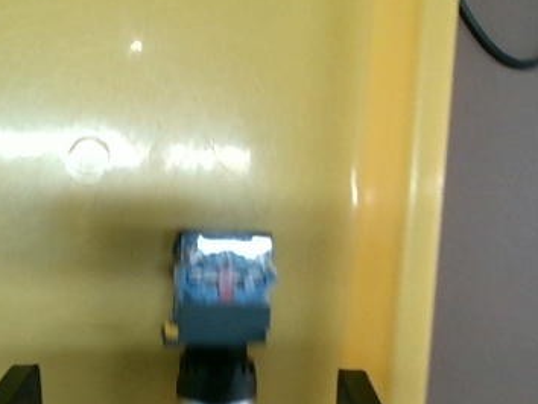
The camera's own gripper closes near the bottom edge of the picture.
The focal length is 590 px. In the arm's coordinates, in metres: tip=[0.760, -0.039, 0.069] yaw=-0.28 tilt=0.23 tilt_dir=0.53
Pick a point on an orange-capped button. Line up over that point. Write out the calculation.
Orange-capped button: pixel (224, 319)
Spot straight below the gripper: (179, 351)
Gap right in the image ≈ 0.015 m
Gap up in the image ≈ 0.013 m
Image right, in the arm's axes = (cos(yaw), sin(yaw)) = (cos(-0.28), sin(-0.28)) = (0.961, -0.276)
Image up, in the arm's axes = (-sin(yaw), cos(yaw)) = (0.276, 0.961)
Move = gap right × image right + gap up × image up = 0.015 × (0.961, -0.276) + 0.013 × (0.276, 0.961) = (0.018, 0.008) m
New position = tip + move = (0.760, -0.039) + (0.018, 0.008) = (0.778, -0.031) m
Distance to move = √(0.018² + 0.008²) = 0.01970 m
Lined up to begin with (within 0.02 m)? 0.01970 < 0.02, so yes
